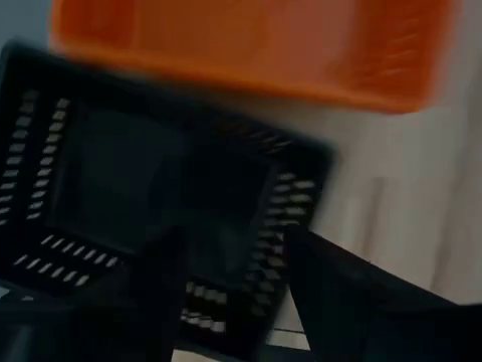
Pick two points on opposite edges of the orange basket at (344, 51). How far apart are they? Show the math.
Real size ≈ 14.7 cm
Opposite edges: (68, 56), (440, 56)
Size in pixels = 440 − 68 = 372 px
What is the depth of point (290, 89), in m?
0.124
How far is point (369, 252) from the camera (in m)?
0.355
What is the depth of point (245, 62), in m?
0.176
